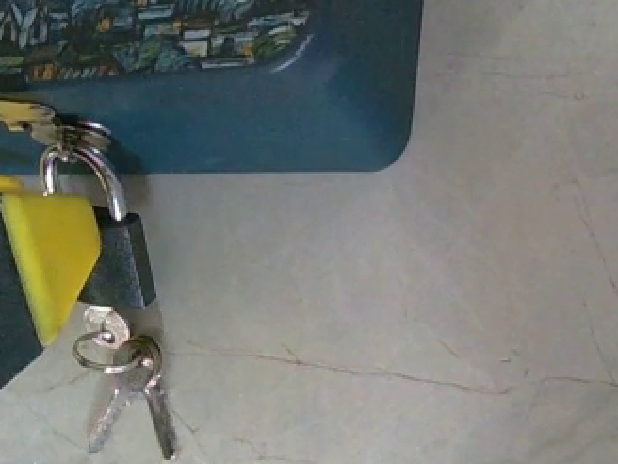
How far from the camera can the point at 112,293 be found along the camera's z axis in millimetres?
227

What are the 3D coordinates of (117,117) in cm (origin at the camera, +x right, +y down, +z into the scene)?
(-4.7, -2.8, 18.9)

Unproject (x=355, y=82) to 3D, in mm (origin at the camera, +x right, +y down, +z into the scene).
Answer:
(10, -33, 166)

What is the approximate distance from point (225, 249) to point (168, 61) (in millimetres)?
83

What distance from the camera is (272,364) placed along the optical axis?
0.217m

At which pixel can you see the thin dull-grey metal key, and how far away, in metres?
[157, 417], 0.228 metres

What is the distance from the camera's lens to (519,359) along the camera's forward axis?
7.45 inches

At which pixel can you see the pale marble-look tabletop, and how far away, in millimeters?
(617, 191), 189 millimeters

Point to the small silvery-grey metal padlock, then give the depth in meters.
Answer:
(127, 263), 0.222 meters

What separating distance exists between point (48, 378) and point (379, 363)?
0.115 metres

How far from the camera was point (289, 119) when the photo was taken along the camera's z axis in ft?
0.584

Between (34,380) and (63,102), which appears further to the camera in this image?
(34,380)

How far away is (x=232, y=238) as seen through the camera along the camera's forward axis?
0.761 feet

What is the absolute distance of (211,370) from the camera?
8.84 inches

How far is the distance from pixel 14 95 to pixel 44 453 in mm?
123

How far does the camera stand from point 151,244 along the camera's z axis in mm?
244

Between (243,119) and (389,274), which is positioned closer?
(243,119)

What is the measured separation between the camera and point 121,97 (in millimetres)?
174

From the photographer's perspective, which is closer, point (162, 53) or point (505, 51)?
point (162, 53)

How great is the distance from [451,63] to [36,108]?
0.372ft
